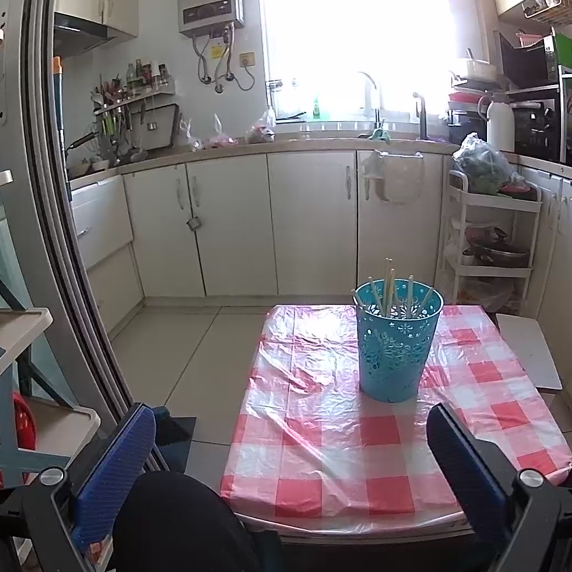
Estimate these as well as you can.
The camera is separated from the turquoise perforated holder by four hundred thirty-eight millimetres.
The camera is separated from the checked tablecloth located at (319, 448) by four hundred twenty-eight millimetres.
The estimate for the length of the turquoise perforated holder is one hundred ninety-six millimetres.
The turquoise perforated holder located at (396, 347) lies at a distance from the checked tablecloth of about one hundred seventy-two millimetres.
